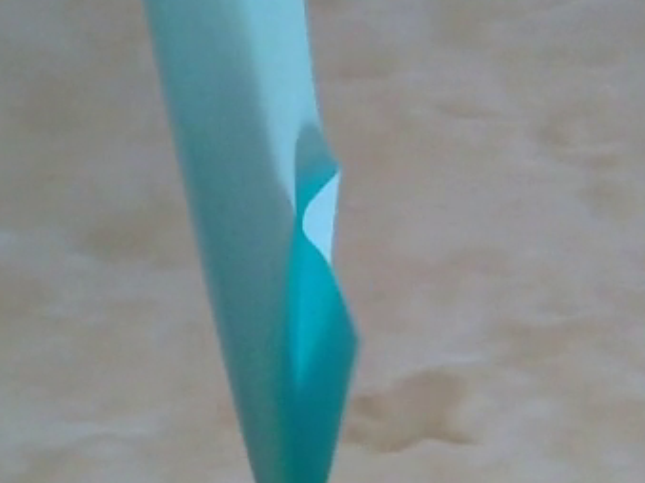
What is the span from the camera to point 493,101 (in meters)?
0.266

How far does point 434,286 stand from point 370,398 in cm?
4.4

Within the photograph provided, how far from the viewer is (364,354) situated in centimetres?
25.3

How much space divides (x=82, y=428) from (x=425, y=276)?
0.404 feet

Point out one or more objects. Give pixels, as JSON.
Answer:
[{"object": "light-blue paper plane", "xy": [242, 147]}]

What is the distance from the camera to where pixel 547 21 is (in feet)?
0.891

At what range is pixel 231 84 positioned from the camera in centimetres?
24.1

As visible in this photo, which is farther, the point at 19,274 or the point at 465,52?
the point at 465,52

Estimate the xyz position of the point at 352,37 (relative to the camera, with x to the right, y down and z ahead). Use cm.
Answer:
(1.0, -6.9, 25.6)

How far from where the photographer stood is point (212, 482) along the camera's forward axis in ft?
0.787

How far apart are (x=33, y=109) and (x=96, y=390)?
0.297 ft

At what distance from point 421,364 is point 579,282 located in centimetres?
6.6

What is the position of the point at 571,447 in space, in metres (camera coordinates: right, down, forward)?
(0.089, 0.074, 0.269)

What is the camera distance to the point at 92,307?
9.20 inches

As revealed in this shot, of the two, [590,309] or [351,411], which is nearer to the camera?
[351,411]

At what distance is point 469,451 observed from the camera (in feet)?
0.853

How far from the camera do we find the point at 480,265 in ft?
0.863

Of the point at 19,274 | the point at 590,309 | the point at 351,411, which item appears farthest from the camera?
the point at 590,309
